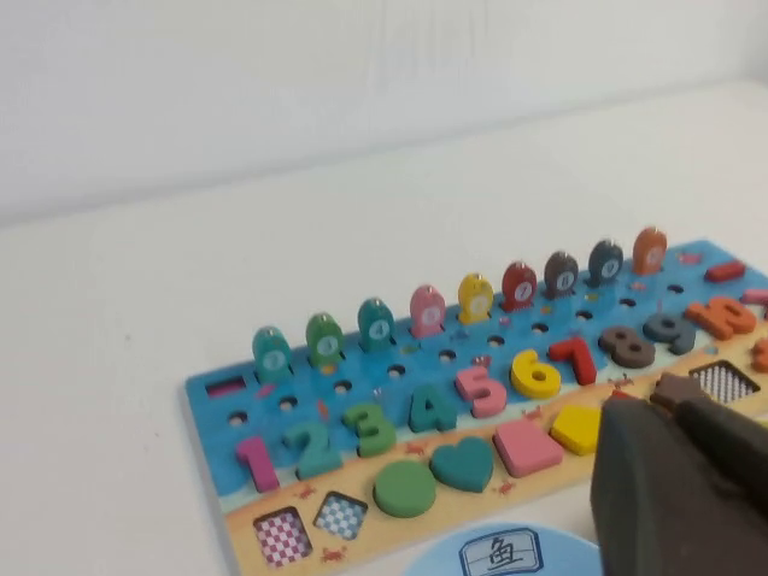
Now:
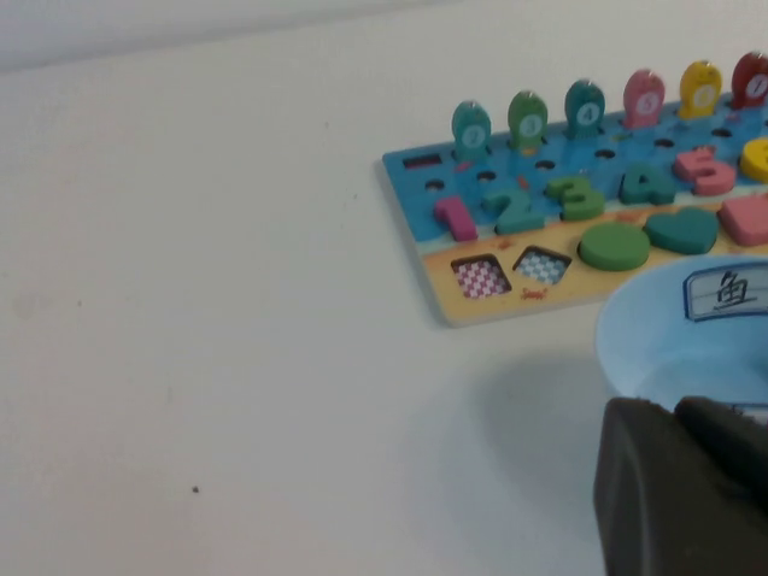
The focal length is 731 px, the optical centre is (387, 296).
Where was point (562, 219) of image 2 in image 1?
[359, 455]
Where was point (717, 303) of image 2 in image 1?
[491, 564]
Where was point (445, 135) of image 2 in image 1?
[248, 352]
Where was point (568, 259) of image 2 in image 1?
[365, 505]
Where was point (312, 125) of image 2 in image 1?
[113, 341]
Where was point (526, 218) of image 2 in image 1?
[324, 460]
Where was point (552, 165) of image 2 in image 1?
[350, 385]
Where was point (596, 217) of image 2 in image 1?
[389, 450]
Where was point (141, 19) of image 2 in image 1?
out of view
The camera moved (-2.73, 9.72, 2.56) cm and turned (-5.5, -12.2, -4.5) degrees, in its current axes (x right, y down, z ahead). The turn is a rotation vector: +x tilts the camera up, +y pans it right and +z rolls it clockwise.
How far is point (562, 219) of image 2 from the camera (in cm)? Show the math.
In image 1: (359, 455)
Lens distortion: small
Corrected for the turn = (359, 455) rotated by (5.5, 12.2, 4.5) degrees = (505, 388)
Parallax in y = 388 − 219 = 169 px
Pixels from centre = 388 − 296 = 92 px
Depth = (focal length × move down − pixels from centre × move ahead) / parallax = (731 × 9.72 − 92 × 2.56) / 169 = (7105.32 − 235.52) / 169 = 6869.8 / 169 = 40.6 cm
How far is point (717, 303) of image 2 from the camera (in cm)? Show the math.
In image 1: (491, 564)
Lens distortion: small
Corrected for the turn = (491, 564) rotated by (5.5, 12.2, 4.5) degrees = (632, 512)
Parallax in y = 512 − 303 = 209 px
Pixels from centre = 512 − 296 = 216 px
Depth = (focal length × move down − pixels from centre × move ahead) / parallax = (731 × 9.72 − 216 × 2.56) / 209 = (7105.32 − 552.96) / 209 = 6552.36 / 209 = 31.4 cm
